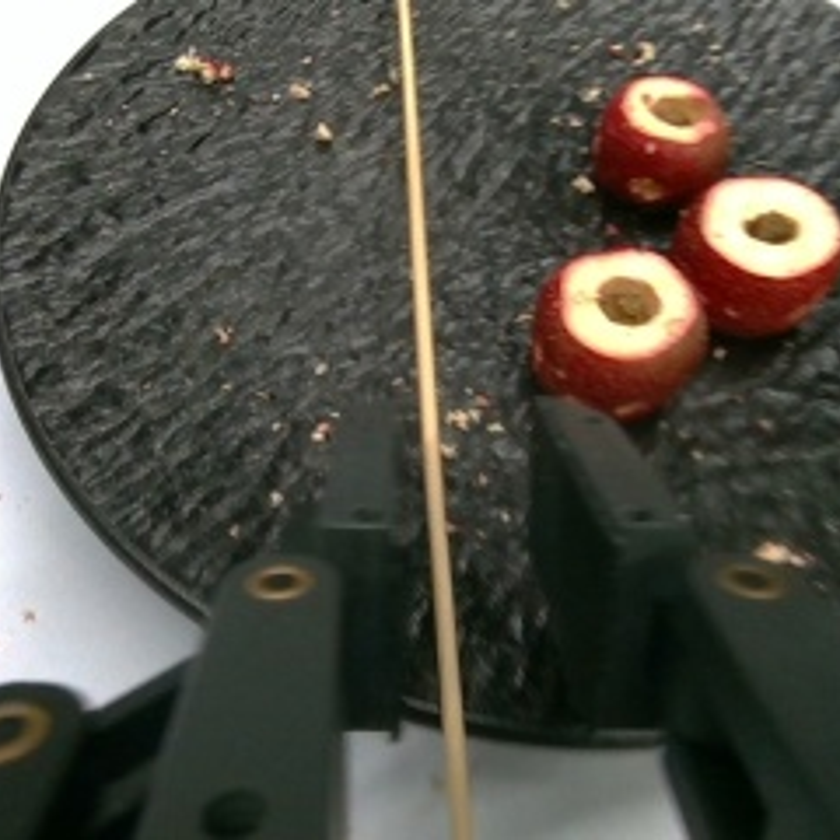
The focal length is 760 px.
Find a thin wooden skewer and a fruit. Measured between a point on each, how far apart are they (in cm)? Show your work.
Thin wooden skewer: pixel (446, 652), depth ≈ 10.5 cm
Fruit: pixel (617, 316), depth ≈ 13.2 cm
Difference across the image ≈ 6.0 cm
Depth difference = 13.2 - 10.5 = 2.7 cm
Total distance = √(difference across the image² + depth difference²) = √(6.0² + 2.7²) = 6.6 cm
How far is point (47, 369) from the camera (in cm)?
12.5
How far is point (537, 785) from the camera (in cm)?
11.8
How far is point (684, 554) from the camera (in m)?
0.073
